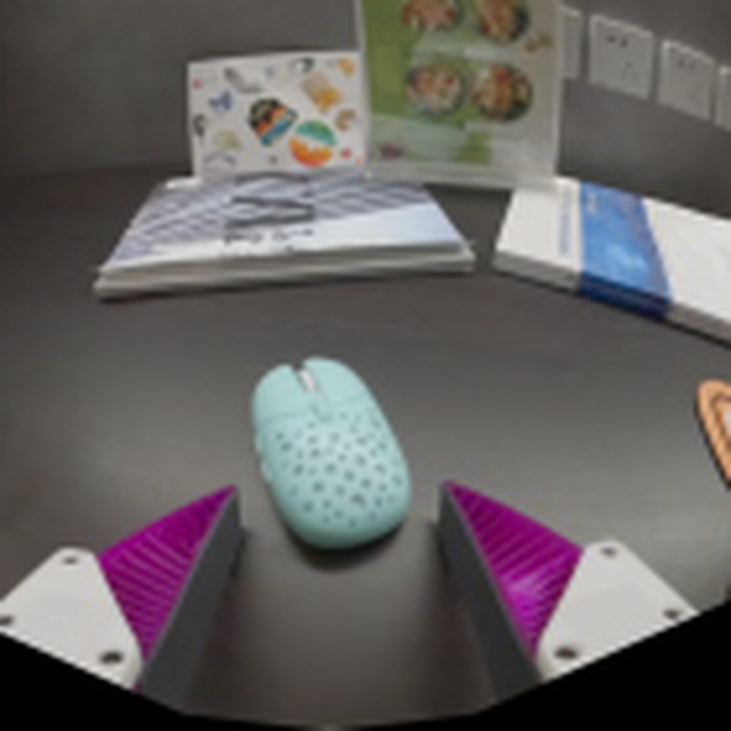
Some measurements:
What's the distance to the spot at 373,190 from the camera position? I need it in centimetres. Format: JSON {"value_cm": 44.7}
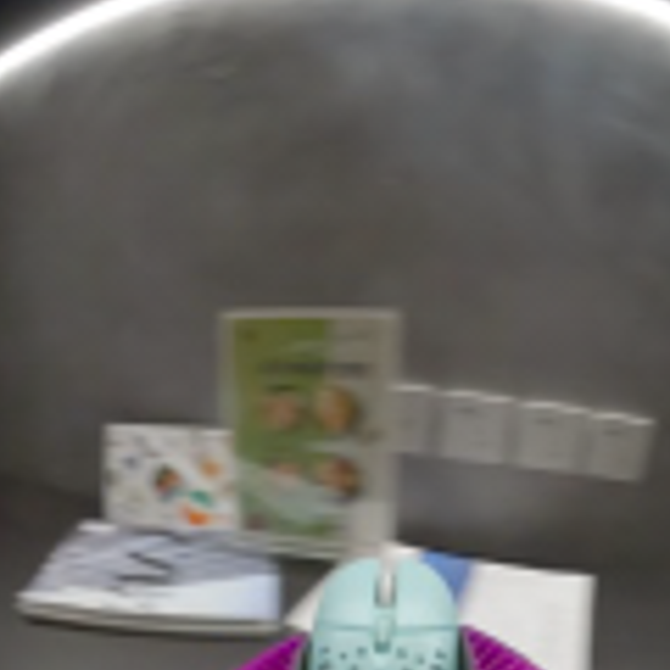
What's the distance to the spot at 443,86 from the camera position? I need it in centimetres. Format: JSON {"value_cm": 60.8}
